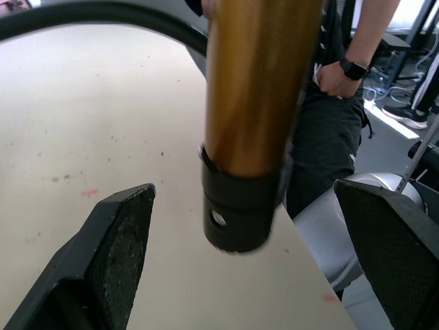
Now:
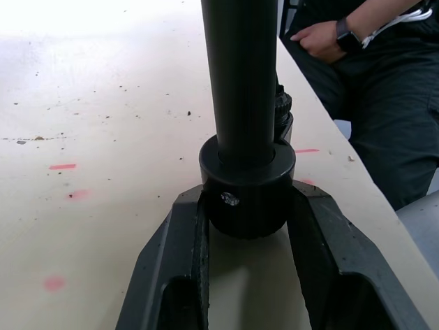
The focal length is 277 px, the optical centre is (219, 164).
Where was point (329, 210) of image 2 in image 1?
on the gripper
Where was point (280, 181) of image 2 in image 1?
moved
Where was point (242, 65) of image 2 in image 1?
moved
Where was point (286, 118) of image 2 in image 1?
on the gripper
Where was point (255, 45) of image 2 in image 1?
moved
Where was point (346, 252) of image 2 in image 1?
on the gripper
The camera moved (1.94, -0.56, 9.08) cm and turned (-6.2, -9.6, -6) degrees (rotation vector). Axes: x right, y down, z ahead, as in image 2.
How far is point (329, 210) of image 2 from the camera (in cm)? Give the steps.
Match in image 1: it moves with the camera, so can't triangulate
Depth by eye ≈ 7.1 cm
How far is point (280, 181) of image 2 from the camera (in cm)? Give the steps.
Match in image 1: it moved, so can't triangulate
Depth by eye ≈ 7.6 cm
